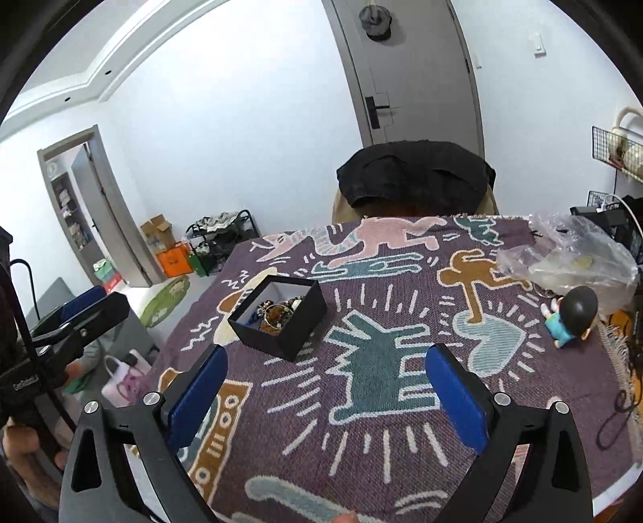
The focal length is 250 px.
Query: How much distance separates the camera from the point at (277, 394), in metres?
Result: 0.295 metres
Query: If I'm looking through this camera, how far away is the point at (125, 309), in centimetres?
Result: 11.7 centimetres
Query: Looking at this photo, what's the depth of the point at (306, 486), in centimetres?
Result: 18.8 centimetres
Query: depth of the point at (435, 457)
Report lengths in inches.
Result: 7.2 inches
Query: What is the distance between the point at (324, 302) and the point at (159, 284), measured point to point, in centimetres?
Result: 281.3 centimetres
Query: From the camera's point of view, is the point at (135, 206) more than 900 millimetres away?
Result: yep
